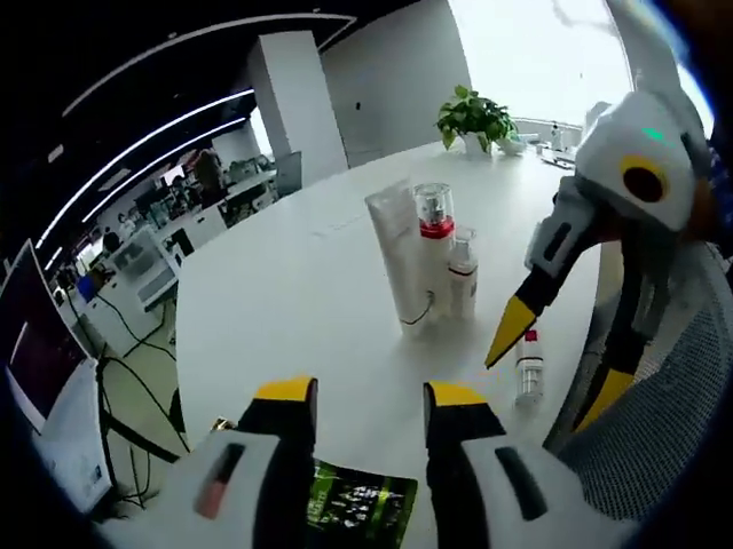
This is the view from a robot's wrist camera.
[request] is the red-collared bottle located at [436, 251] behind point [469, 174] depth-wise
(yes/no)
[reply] no
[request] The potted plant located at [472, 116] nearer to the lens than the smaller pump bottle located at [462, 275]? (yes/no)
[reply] no
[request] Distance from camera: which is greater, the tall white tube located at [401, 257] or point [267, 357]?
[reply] point [267, 357]
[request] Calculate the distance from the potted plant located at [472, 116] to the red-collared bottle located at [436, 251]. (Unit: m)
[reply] 0.992 metres
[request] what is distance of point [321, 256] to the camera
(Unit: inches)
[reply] 20.1 inches
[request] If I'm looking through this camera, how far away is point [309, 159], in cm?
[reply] 268.9 centimetres
